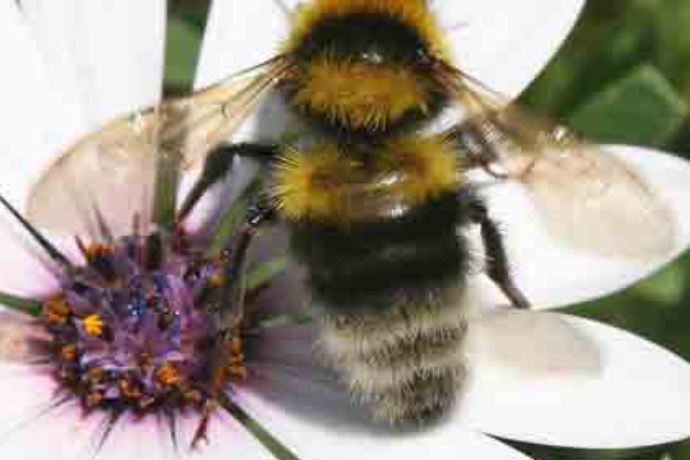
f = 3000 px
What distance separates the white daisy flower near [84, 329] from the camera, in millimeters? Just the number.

155

